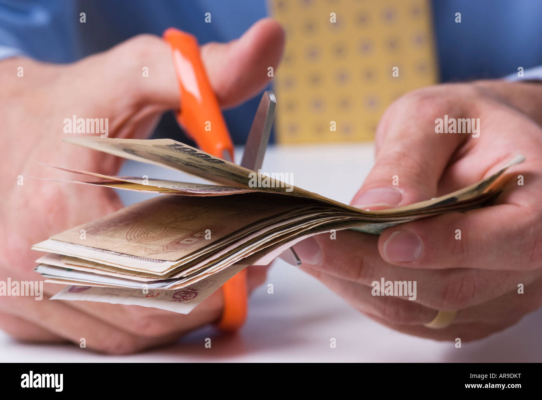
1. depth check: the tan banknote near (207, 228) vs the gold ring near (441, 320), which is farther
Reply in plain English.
As for the tan banknote near (207, 228) and the gold ring near (441, 320), the farther away is the gold ring.
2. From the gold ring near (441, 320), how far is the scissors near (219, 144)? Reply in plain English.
The real-world distance between the gold ring near (441, 320) and the scissors near (219, 144) is approximately 9.2 centimeters.
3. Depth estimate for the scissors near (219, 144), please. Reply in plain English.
From the viewpoint of this photo, the scissors near (219, 144) is 24.8 centimeters away.
